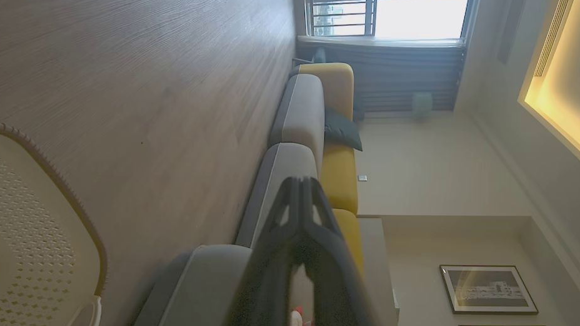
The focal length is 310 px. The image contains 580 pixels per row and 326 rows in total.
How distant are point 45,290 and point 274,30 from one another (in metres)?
2.26

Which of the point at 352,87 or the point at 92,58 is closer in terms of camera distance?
the point at 92,58

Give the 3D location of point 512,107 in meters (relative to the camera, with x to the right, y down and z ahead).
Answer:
(2.441, -0.607, 3.149)

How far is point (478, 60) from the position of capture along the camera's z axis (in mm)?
3566

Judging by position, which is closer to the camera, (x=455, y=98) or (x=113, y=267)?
(x=113, y=267)

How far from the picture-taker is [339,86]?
3014 millimetres

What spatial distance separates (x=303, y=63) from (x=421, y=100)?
5.294 feet

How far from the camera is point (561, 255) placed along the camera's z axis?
209.3 cm

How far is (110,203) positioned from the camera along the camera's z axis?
69.4 centimetres

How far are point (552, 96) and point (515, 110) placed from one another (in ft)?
1.16

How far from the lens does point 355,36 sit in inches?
149.79

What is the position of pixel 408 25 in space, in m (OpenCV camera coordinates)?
(1.586, -1.858, 3.906)

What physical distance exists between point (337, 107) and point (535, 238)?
2.07 metres

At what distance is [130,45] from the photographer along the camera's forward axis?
0.75 m

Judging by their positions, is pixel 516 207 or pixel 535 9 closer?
pixel 516 207

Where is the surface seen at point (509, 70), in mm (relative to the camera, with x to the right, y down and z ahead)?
(2504, -1055, 3252)

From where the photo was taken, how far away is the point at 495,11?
3304 mm

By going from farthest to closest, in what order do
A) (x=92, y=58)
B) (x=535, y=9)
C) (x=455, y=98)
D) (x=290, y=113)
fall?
(x=455, y=98)
(x=535, y=9)
(x=290, y=113)
(x=92, y=58)

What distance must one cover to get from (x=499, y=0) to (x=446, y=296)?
130.29 inches

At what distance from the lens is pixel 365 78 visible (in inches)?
150.40

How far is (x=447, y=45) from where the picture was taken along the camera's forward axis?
352.2cm

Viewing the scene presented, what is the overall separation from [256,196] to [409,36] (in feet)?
11.55

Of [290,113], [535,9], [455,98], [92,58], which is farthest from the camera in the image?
[455,98]
